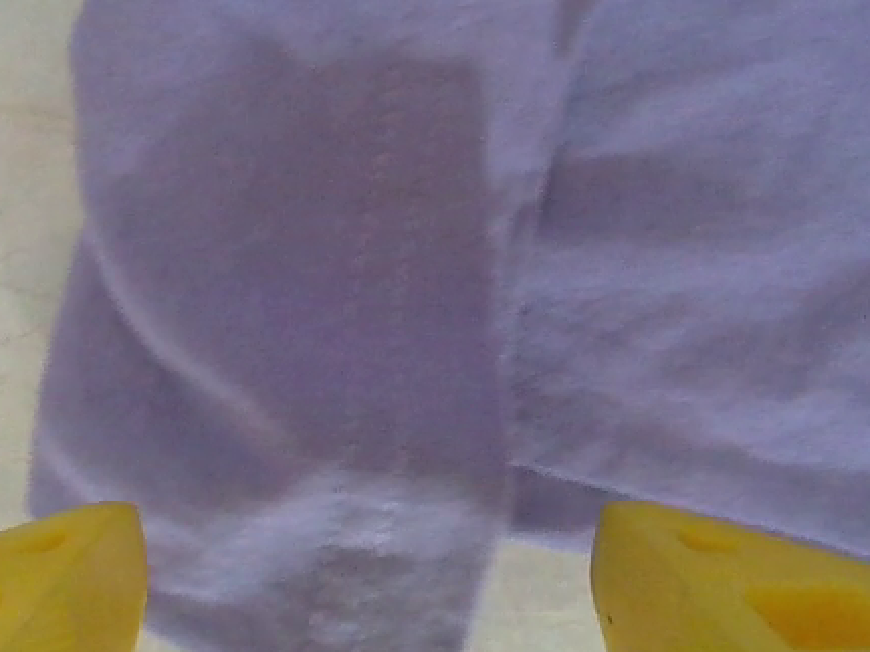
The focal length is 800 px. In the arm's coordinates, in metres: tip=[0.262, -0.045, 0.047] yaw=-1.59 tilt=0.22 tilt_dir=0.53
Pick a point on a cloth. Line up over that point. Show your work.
Cloth: at (550, 110)
Where the gripper would land: (378, 488)
Offset right in the picture ≈ 0.020 m
Offset up in the picture ≈ 0.048 m
Picture right, in the arm's axes = (cos(yaw), sin(yaw)) = (cos(-1.59), sin(-1.59)) = (-0.019, -1.000)
Picture up, in the arm's axes = (-sin(yaw), cos(yaw)) = (1.000, -0.019)
Move = offset right × picture right + offset up × picture up = 0.020 × (-0.019, -1.000) + 0.048 × (1.000, -0.019) = (0.048, -0.021) m
Target = tip + move = (0.262, -0.045) + (0.048, -0.021) = (0.310, -0.066) m
Distance to move = √(0.048² + (-0.021)²) = 0.052 m
Lined up to begin with (within 0.02 m)? 0.052 ≥ 0.02, so no
